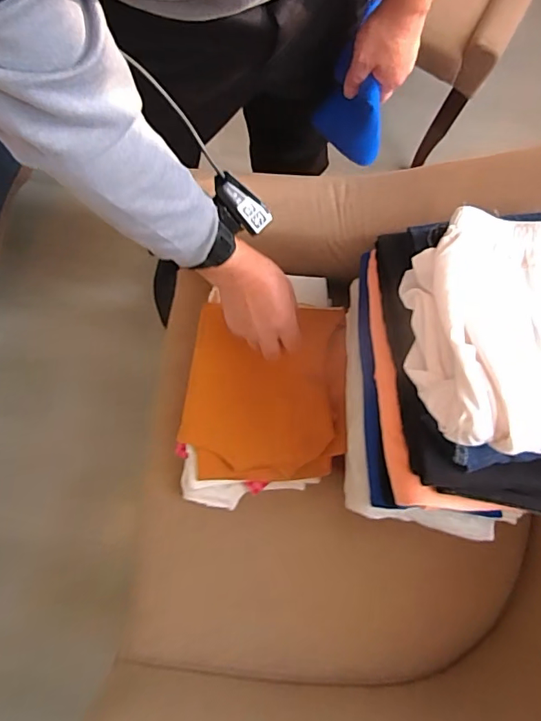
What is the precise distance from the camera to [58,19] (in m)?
0.26

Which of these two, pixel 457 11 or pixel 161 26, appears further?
pixel 457 11

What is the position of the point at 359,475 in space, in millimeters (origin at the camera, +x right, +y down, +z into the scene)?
(106, 128, 587)

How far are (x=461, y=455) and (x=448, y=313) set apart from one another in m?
0.12

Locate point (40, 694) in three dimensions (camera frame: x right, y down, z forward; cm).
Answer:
(-53.2, 76.4, 130.8)

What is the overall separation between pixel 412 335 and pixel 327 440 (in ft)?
0.77

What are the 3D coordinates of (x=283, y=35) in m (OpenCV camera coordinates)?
(0.013, -0.332, 0.448)

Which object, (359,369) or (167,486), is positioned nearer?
(359,369)

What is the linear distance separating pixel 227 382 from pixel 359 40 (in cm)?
45.9

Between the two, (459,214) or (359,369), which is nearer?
(459,214)

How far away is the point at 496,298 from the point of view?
42.7 centimetres

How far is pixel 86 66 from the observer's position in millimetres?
286

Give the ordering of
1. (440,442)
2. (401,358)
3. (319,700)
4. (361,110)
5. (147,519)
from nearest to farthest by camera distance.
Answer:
(440,442) → (401,358) → (361,110) → (319,700) → (147,519)

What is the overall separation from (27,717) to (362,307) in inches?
50.84

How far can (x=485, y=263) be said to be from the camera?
436 mm

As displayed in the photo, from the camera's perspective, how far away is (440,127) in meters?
1.04

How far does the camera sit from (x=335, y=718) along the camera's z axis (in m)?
0.62

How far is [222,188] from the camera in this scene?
468 mm

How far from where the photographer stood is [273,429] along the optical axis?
665mm

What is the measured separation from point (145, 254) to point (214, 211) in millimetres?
791

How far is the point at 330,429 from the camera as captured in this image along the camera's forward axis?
25.80 inches

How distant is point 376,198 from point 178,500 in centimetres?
53.6

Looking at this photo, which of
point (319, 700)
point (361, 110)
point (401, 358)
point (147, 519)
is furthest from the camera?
point (147, 519)
